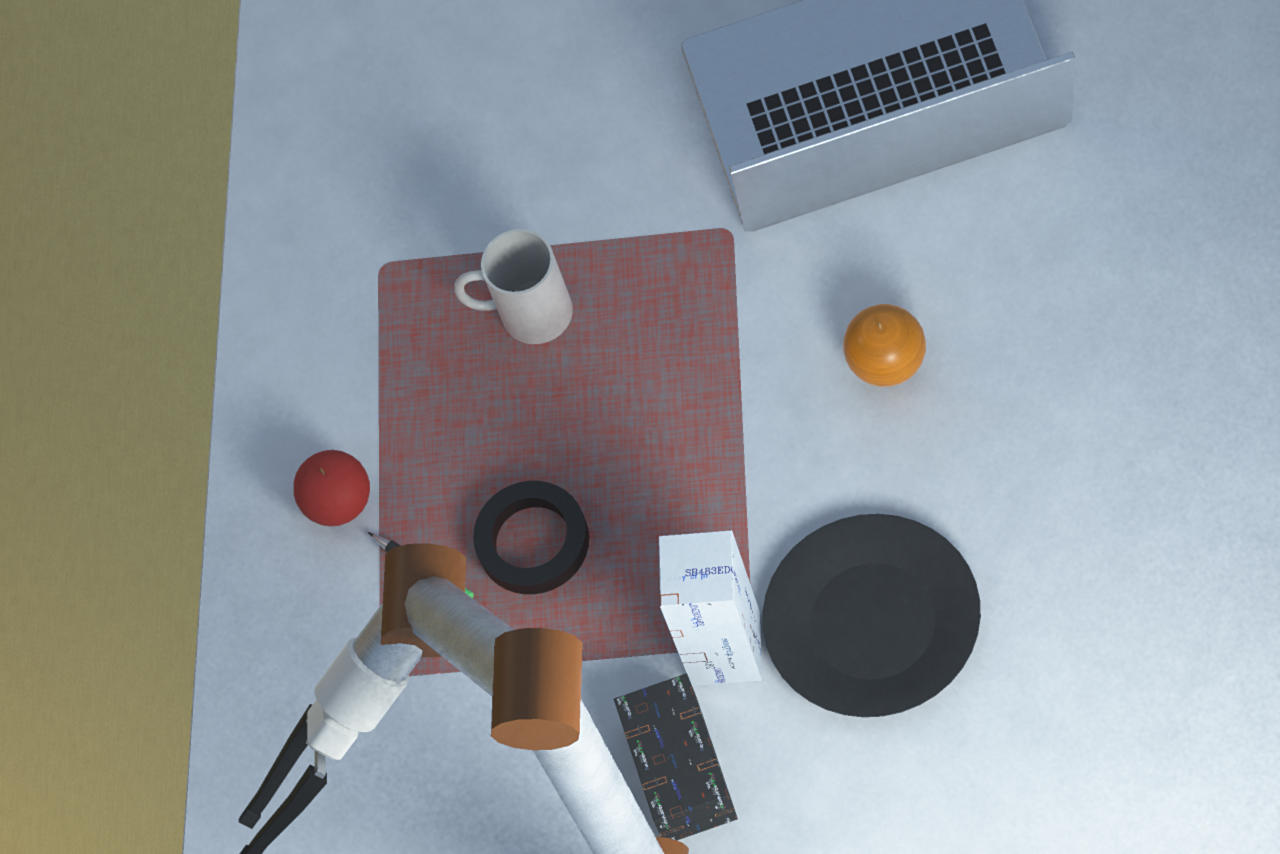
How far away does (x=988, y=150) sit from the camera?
4.10 meters

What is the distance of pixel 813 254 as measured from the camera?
13.415 feet

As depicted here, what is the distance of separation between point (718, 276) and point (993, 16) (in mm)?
401

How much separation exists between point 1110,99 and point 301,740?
1.14 m

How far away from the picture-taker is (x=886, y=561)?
392.9cm

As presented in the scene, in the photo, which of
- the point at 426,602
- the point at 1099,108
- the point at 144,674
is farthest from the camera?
the point at 144,674

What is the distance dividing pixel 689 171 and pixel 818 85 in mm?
161

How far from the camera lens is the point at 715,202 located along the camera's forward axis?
4.13m

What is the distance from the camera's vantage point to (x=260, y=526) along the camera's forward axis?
13.311 ft

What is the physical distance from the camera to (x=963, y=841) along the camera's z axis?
3801mm

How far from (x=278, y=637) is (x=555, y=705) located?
2.947 ft

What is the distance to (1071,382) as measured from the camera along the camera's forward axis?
156.85 inches

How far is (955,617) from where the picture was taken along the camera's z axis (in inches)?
152.96

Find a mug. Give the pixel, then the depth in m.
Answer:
[522,286], 4.121 m

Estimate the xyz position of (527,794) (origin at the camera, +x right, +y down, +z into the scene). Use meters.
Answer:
(-0.109, 0.357, 3.890)

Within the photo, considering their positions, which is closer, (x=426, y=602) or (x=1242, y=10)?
(x=426, y=602)

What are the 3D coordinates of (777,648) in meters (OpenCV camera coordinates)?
(0.134, 0.216, 3.894)

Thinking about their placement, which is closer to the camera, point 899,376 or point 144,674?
point 899,376
